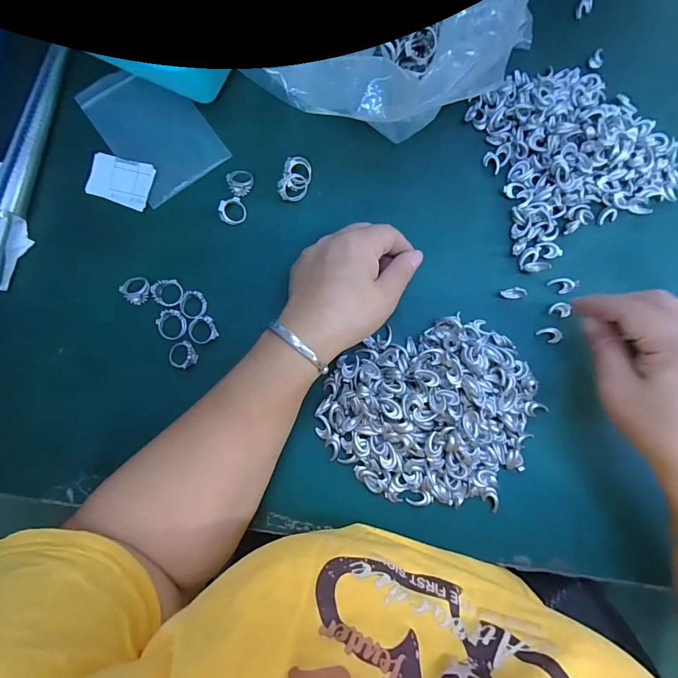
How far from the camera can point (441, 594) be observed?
198 millimetres

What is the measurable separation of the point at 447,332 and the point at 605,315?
0.338 feet

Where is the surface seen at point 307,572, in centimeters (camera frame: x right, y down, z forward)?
(-1.5, 11.2, 18.0)

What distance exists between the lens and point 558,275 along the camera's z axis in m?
0.306

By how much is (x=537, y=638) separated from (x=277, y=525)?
0.179 m

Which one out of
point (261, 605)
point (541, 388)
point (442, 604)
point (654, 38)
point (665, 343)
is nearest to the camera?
point (261, 605)

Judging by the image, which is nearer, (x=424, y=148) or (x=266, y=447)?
(x=266, y=447)

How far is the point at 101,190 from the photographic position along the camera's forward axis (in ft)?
1.012

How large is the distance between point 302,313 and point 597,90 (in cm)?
32.3

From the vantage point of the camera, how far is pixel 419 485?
280 millimetres

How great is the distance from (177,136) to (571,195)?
32.9cm

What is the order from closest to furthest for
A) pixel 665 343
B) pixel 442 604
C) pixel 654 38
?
pixel 442 604 → pixel 665 343 → pixel 654 38

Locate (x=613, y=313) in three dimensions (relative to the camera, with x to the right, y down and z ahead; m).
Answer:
(0.180, -0.017, 0.246)

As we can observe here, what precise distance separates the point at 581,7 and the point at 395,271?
0.309m

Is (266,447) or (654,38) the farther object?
(654,38)

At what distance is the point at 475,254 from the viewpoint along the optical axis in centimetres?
31.5

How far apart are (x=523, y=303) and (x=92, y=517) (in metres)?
0.340

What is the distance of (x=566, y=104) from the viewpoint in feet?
1.011

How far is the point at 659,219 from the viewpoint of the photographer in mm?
316

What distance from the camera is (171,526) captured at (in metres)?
0.223

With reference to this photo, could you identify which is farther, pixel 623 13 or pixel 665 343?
pixel 623 13

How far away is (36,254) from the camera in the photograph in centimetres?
30.6

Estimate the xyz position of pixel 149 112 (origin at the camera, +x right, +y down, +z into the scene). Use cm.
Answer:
(-15.9, -19.0, 31.5)
